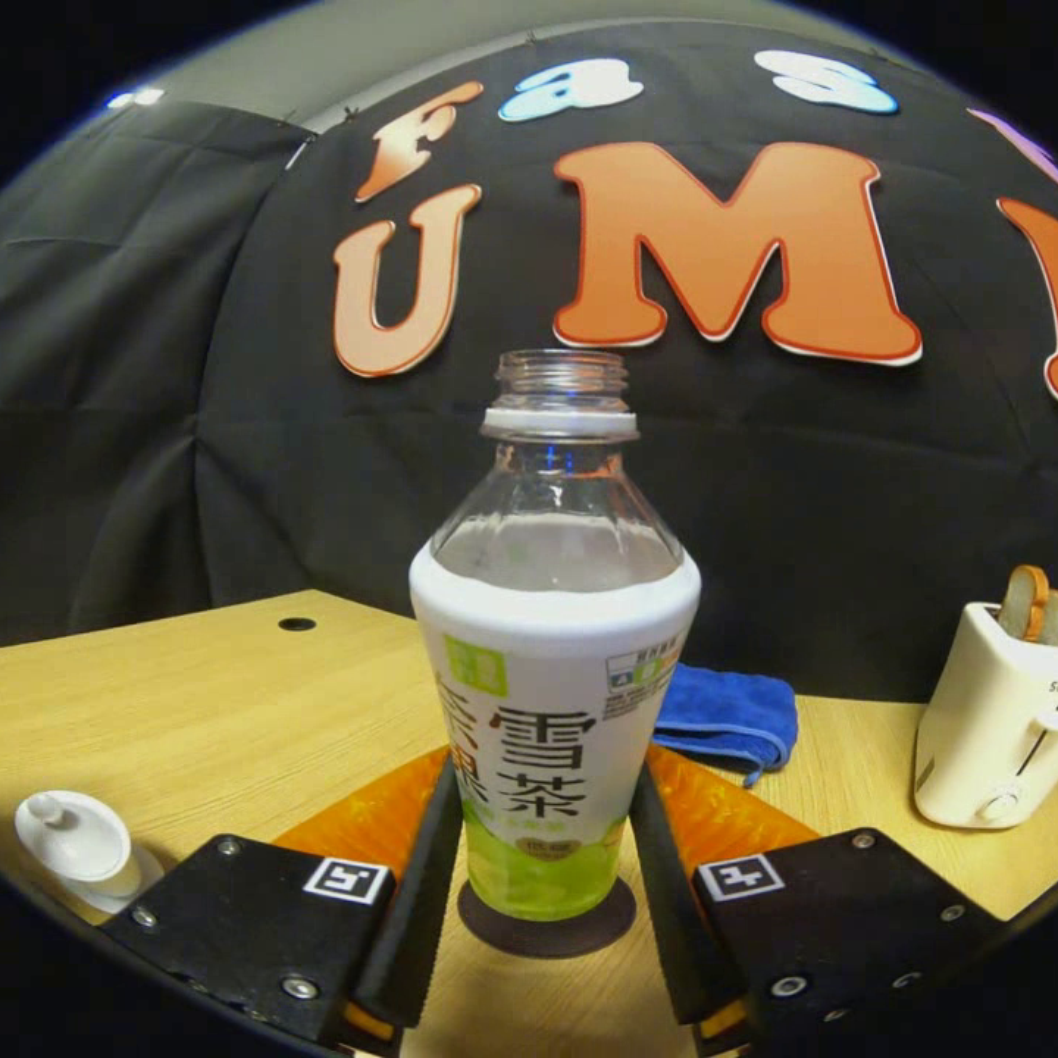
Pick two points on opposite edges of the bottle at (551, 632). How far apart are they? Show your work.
Real span ≈ 5.2 cm
Edges: (429, 658), (697, 602)
Span in the image = √((697 − 429)² + (658 − 602)²) = 274 px
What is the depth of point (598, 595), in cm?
7.7
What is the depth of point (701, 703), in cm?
36.6
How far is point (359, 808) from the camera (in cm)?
9.5
